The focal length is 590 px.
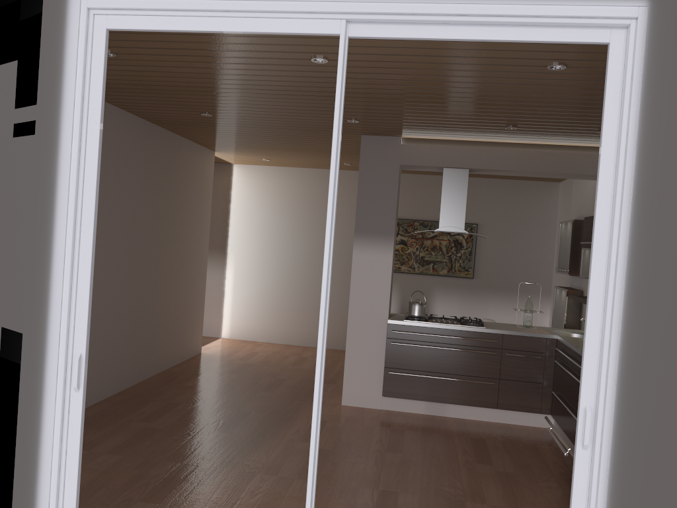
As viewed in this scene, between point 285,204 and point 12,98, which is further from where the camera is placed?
point 285,204

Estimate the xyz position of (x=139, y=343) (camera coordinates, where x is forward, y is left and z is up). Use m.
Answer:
(6.11, 2.07, -0.93)

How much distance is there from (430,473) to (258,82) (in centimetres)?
305

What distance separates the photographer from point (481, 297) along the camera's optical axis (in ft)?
28.0

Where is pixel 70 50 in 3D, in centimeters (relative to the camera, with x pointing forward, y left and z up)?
(253, 116, 88)

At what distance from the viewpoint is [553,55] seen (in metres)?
3.10

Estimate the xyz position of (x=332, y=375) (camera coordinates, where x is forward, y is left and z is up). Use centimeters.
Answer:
(713, 8, -148)

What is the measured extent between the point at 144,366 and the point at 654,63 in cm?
554

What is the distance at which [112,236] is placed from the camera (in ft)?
17.8

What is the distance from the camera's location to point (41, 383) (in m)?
2.57

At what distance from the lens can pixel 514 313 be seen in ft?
27.8

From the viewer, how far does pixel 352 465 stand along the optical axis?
4.30 m

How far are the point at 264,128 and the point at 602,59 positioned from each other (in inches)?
137

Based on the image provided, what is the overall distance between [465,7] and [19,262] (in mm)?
2164

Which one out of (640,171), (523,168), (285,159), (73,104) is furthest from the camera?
(285,159)

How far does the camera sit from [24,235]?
2.57 m

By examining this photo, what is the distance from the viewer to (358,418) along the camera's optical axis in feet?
17.9

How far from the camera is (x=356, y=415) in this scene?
5.57m

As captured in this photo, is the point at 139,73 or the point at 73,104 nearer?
the point at 73,104

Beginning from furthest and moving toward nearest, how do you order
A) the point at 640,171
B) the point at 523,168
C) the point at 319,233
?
the point at 319,233
the point at 523,168
the point at 640,171

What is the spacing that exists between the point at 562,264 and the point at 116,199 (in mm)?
4730

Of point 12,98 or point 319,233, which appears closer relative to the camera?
point 12,98

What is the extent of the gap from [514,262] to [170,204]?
4.85 metres
